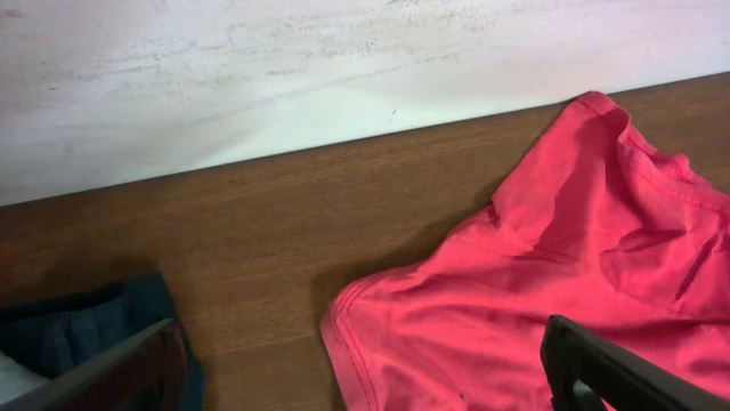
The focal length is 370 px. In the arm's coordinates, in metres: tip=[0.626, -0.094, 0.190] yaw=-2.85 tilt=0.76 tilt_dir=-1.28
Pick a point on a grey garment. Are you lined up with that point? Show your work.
Grey garment: at (21, 381)
Spot straight below the gripper: (362, 327)
Offset right in the image ≈ -0.192 m
Offset up in the image ≈ -0.031 m
Image right, in the arm's axes = (cos(yaw), sin(yaw)) = (cos(-2.85), sin(-2.85)) = (-0.958, -0.287)
Image up, in the arm's axes = (-sin(yaw), cos(yaw)) = (0.287, -0.958)
Move = offset right × image right + offset up × image up = -0.192 × (-0.958, -0.287) + (-0.031) × (0.287, -0.958) = (0.175, 0.085) m
Goal = tip + move = (0.626, -0.094) + (0.175, 0.085) = (0.801, -0.009) m
Length of the move = √(0.175² + 0.085²) = 0.195 m
Lined up (within 0.02 m)? 0.195 ≥ 0.02, so no
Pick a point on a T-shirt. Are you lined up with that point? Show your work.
T-shirt: at (594, 246)
Spot straight below the gripper: (362, 327)
Offset right in the image ≈ 0.179 m
Offset up in the image ≈ 0.061 m
Image right, in the arm's axes = (cos(yaw), sin(yaw)) = (cos(-2.85), sin(-2.85)) = (-0.958, -0.287)
Image up, in the arm's axes = (-sin(yaw), cos(yaw)) = (0.287, -0.958)
Move = offset right × image right + offset up × image up = 0.179 × (-0.958, -0.287) + 0.061 × (0.287, -0.958) = (-0.154, -0.110) m
Goal = tip + move = (0.626, -0.094) + (-0.154, -0.110) = (0.472, -0.204) m
Length of the move = √((-0.154)² + (-0.110)²) = 0.189 m
Lined up (within 0.02 m)? 0.189 ≥ 0.02, so no
